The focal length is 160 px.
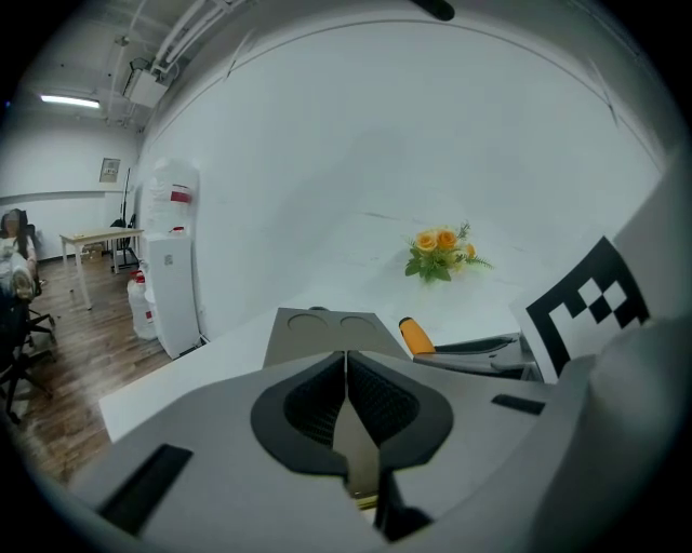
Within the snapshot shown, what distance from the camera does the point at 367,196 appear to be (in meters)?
0.463

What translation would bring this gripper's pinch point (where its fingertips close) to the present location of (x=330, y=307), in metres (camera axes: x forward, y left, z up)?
(0.406, 0.058, -0.052)

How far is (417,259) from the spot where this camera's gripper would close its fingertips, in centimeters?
31.2

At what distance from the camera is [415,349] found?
0.519 feet

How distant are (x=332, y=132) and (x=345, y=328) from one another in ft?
2.012

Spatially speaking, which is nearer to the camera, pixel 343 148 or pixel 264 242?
pixel 343 148

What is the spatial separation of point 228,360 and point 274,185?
59.9 centimetres

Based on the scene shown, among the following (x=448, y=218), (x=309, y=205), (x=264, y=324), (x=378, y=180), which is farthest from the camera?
(x=309, y=205)

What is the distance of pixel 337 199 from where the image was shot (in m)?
0.491

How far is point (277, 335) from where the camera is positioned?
250mm

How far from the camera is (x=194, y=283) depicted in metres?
0.876

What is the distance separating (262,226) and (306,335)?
0.524 m

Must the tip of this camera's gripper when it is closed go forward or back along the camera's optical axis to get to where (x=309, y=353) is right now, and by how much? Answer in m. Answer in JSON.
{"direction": "forward", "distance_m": 0.118}

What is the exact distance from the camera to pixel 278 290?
62.8cm

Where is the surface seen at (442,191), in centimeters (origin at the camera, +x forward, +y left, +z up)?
(39.4, -27.5, 23.6)

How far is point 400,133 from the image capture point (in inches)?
15.41

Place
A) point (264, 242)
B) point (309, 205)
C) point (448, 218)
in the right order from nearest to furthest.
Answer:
1. point (448, 218)
2. point (309, 205)
3. point (264, 242)

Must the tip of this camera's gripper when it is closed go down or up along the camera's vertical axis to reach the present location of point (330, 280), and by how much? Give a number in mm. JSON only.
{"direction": "up", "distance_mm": 34}

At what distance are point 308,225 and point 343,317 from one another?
1.126 ft

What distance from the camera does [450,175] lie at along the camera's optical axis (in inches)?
14.82

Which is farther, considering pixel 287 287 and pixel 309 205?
pixel 287 287

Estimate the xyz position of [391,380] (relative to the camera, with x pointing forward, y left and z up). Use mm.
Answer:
(69, -22, -51)

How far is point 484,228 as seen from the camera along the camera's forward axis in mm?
373

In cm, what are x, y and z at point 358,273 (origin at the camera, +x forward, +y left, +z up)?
(51.5, -4.0, 0.3)

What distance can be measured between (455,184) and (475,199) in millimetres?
71

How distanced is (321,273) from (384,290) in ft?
0.711

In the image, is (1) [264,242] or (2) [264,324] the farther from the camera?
(1) [264,242]
